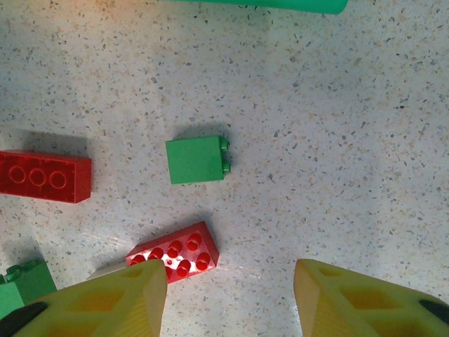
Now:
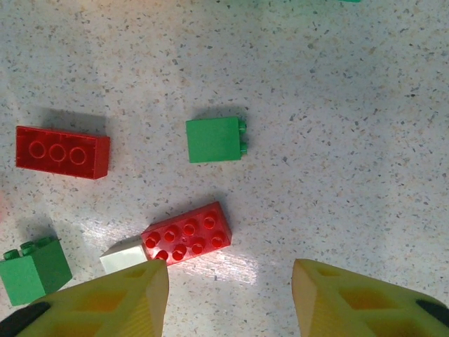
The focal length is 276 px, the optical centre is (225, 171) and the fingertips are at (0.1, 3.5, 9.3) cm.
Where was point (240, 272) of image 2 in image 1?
[229, 292]
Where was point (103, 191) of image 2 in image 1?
[87, 212]
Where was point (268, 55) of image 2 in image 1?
[249, 70]
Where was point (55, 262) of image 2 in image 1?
[41, 286]
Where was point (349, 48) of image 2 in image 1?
[332, 60]
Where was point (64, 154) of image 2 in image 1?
[44, 179]
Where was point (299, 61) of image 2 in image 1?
[281, 75]
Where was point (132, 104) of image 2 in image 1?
[113, 125]
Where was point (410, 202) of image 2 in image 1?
[404, 218]
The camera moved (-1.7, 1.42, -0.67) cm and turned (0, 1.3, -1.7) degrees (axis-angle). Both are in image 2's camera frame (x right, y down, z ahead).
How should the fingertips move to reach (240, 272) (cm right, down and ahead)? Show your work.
In image 1: (229, 292)
Lens distortion: small
Corrected for the turn = (229, 292) rotated by (0, -1.3, 1.7) degrees = (219, 292)
Disparity in x = 219 − 240 = -21 px
Pixels from centre = 219 − 225 = -6 px
Depth = (focal length × move right − pixels from centre × move ahead) ÷ disparity = (276 × (-1.7) − (-6) × (-0.67)) ÷ (-21) = (-469.2 − 4.02) ÷ (-21) = -473.22 ÷ (-21) = 22.5 cm
Right of the camera = (x − centre x) × depth ÷ focal length = (240 − 225) × 22.5 ÷ 276 = 1.2 cm
Down from the camera = (y − centre y) × depth ÷ focal length = (272 − 171) × 22.5 ÷ 276 = 8.2 cm
From the fingertips = (right, down, depth) − fingertips = (1.2, 8.2, 22.5) − (0.1, 3.5, 9.3) = (1.1, 4.7, 13.2) cm
If I closed now, would that point be between the fingertips? no
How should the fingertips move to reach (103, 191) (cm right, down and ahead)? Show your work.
In image 1: (87, 212)
Lens distortion: small
Corrected for the turn = (87, 212) rotated by (0, -1.3, 1.7) degrees = (78, 208)
Disparity in x = 78 − 103 = -25 px
Pixels from centre = 78 − 225 = -147 px
Depth = (focal length × move right − pixels from centre × move ahead) ÷ disparity = (276 × (-1.7) − (-147) × (-0.67)) ÷ (-25) = (-469.2 − 98.49) ÷ (-25) = -567.69 ÷ (-25) = 22.7 cm
Right of the camera = (x − centre x) × depth ÷ focal length = (103 − 225) × 22.7 ÷ 276 = -10.0 cm
Down from the camera = (y − centre y) × depth ÷ focal length = (191 − 171) × 22.7 ÷ 276 = 1.6 cm
From the fingertips = (right, down, depth) − fingertips = (-10.0, 1.6, 22.7) − (0.1, 3.5, 9.3) = (-10.1, -1.9, 13.4) cm
If I closed now, would that point be between the fingertips? no
